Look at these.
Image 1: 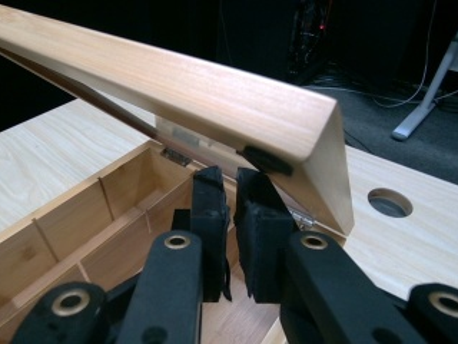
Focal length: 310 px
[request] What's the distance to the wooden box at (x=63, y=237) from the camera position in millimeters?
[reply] 292 mm
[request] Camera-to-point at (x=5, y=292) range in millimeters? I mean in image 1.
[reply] 261 mm
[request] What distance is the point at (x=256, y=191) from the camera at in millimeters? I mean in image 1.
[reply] 88 mm
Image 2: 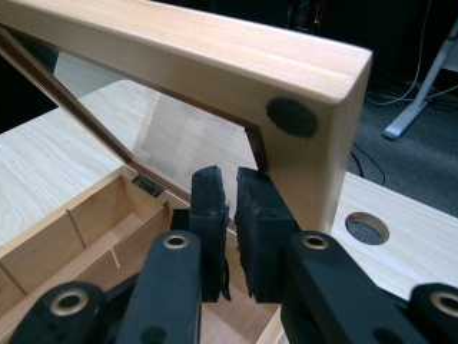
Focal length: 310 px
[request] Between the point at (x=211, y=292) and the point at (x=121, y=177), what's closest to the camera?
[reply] the point at (x=211, y=292)
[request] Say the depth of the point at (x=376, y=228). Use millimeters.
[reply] 399 mm
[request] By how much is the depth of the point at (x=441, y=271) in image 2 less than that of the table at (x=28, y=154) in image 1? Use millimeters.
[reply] 102 mm
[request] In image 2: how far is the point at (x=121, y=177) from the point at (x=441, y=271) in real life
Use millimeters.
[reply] 355 mm
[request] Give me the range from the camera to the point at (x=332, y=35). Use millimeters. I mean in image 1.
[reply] 1900 mm
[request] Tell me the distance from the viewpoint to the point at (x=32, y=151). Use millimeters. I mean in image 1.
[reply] 453 mm
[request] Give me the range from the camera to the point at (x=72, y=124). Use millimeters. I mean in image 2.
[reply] 522 mm
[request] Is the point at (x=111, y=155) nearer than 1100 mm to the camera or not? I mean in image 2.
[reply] yes
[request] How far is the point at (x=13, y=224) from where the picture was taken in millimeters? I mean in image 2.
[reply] 364 mm
